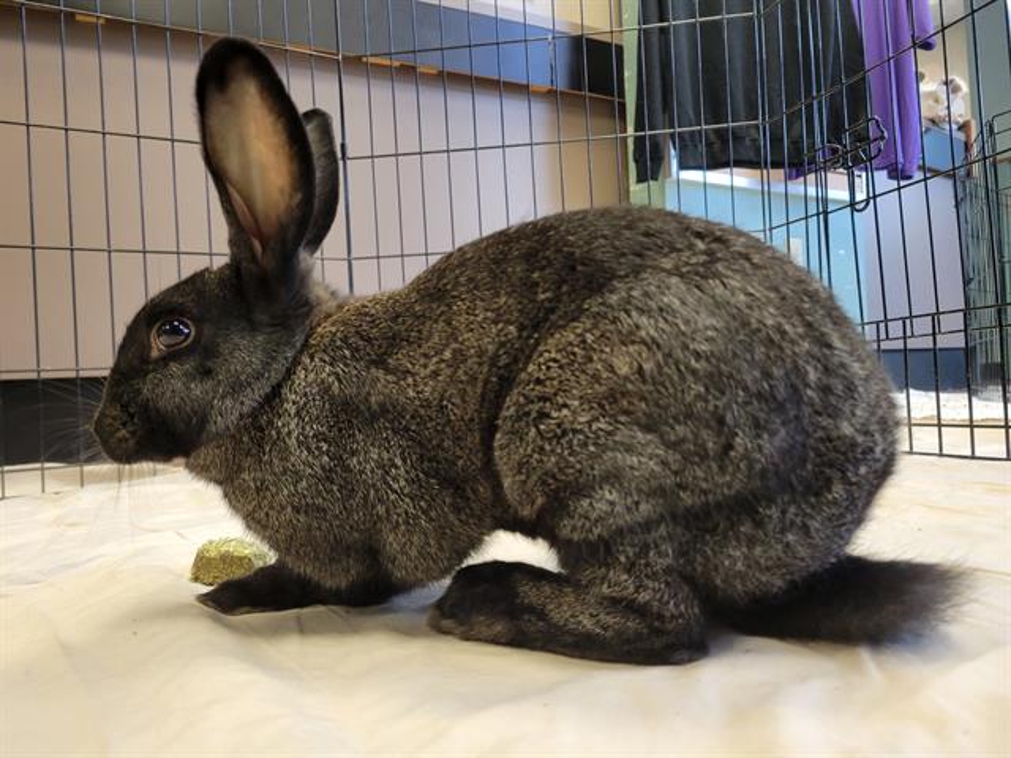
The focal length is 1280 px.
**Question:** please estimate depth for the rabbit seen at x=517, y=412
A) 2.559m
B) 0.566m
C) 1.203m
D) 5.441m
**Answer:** B) 0.566m

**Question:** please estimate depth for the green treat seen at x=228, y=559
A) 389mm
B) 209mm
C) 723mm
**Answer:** C) 723mm

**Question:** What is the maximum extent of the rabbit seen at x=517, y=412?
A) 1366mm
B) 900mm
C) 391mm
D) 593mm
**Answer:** C) 391mm

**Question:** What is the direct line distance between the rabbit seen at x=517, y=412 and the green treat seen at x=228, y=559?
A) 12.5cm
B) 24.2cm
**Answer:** B) 24.2cm

